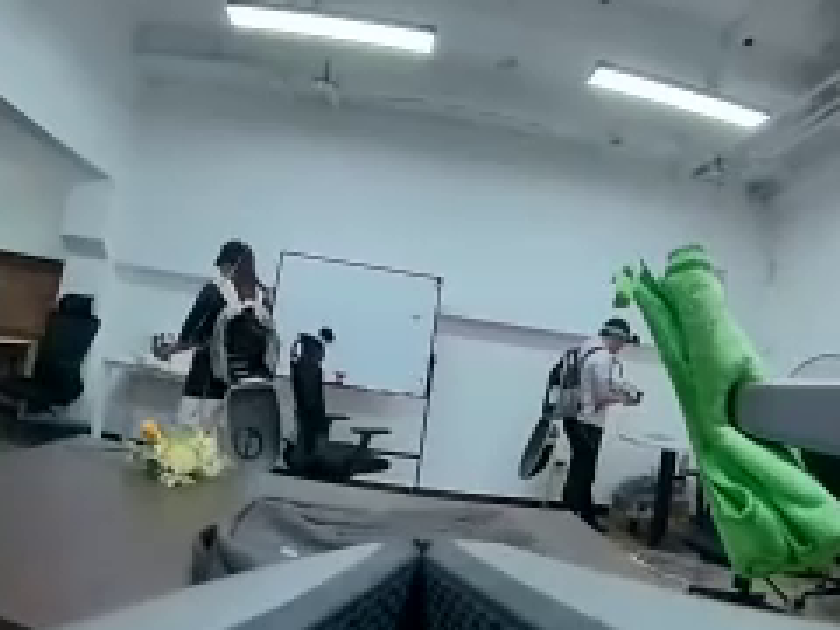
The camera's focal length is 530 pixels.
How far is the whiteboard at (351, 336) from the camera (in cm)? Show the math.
Real size ≈ 83.5 cm
Edges: (343, 383), (364, 266)
Size in the image = √((364 - 343)² + (383 - 266)²) = 119 px
Depth = focal length × real size / size in the image = 530 × 83.5 / 119 = 371.9 cm
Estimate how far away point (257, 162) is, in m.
4.007
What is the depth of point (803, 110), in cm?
309.4
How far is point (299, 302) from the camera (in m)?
3.624
